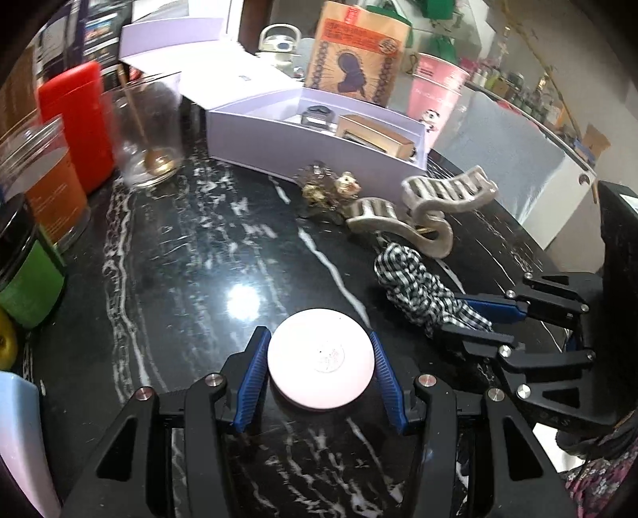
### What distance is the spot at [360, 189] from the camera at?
~0.187 m

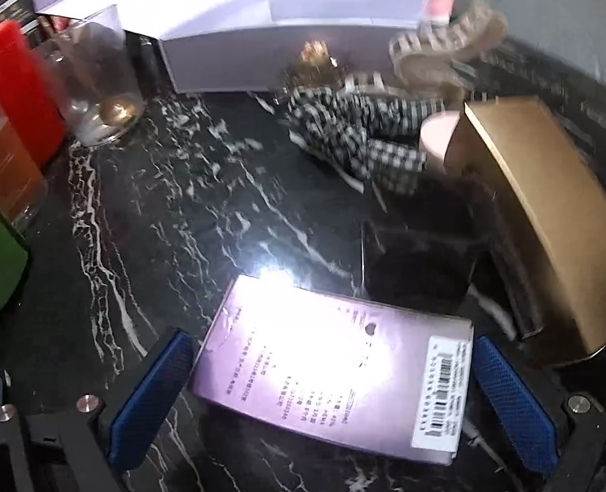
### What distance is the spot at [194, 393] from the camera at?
~0.102 m

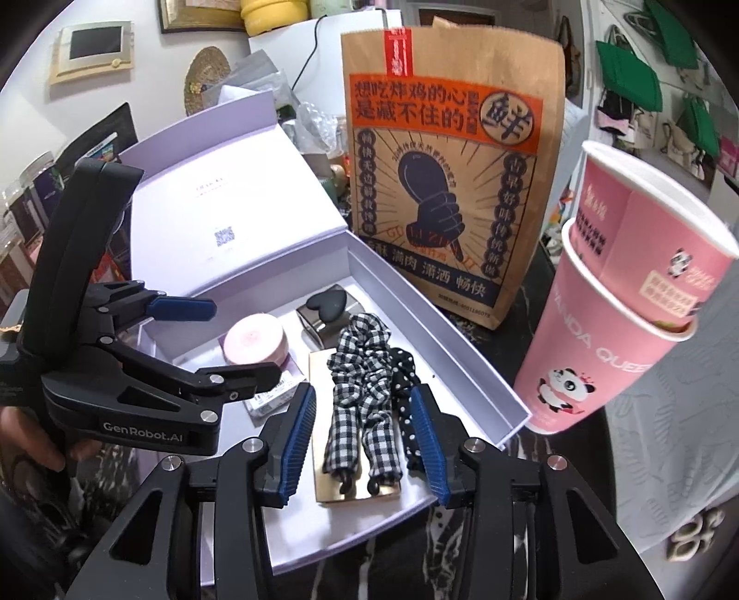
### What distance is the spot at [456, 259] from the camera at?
~0.210 m

